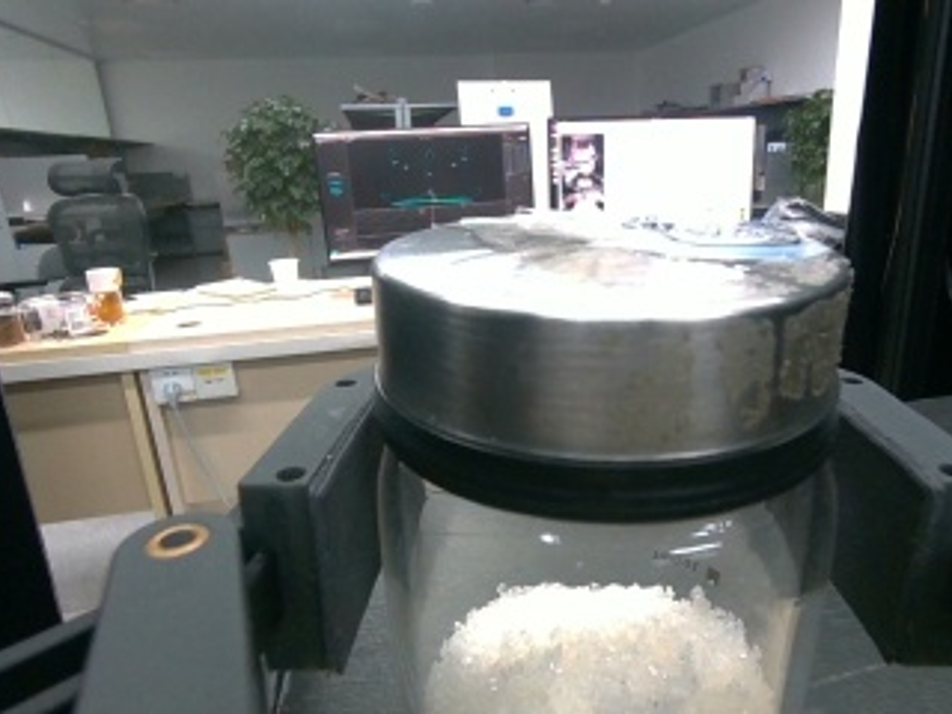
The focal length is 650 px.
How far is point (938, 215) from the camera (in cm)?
116.0
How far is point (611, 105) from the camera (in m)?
5.803
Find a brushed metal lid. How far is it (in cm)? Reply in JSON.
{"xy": [599, 340], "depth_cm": 6.1}
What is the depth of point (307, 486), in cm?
7.1
